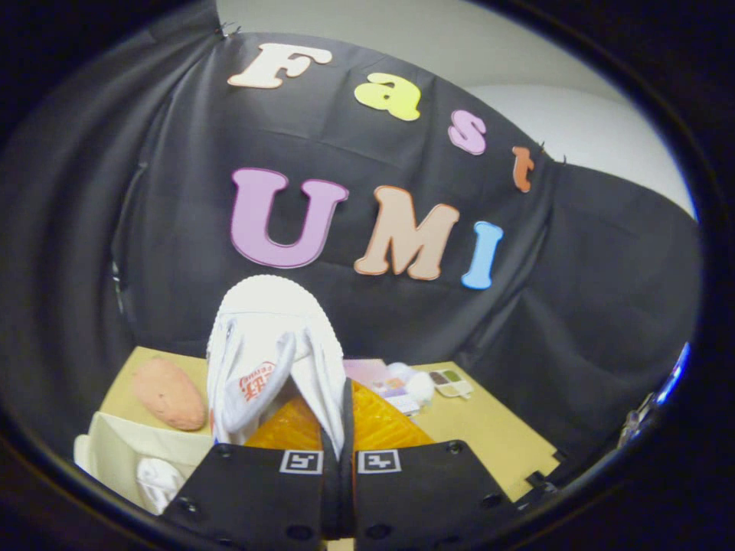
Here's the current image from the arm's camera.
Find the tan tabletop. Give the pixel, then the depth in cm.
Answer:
[489, 437], 50.8 cm
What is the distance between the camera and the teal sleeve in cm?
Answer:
no teal sleeve in this image
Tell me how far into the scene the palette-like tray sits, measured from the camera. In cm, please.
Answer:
76.6
